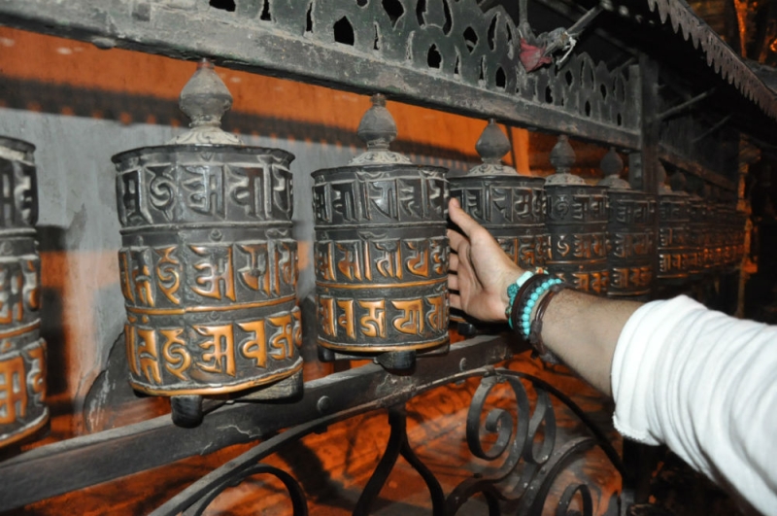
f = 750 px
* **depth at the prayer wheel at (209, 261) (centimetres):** 82.6
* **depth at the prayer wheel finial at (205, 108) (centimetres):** 86.3
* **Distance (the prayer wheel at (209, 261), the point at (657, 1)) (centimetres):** 84.2
